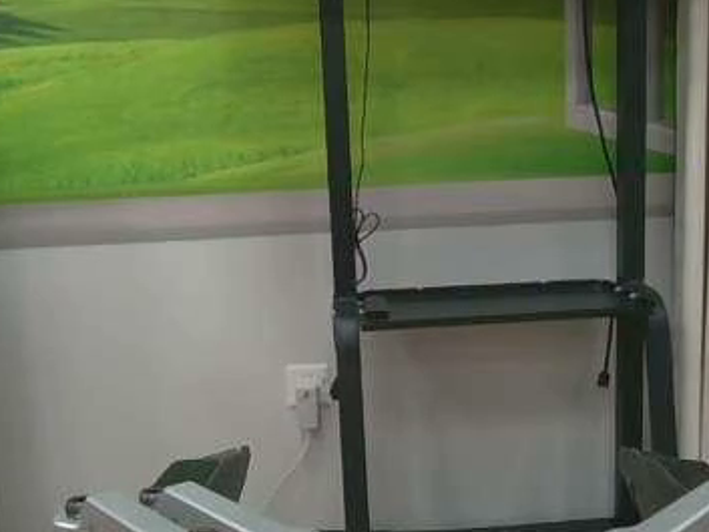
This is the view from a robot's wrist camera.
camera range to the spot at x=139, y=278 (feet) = 5
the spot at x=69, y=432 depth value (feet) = 5
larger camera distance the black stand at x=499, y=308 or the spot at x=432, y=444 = spot at x=432, y=444
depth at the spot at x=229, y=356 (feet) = 5
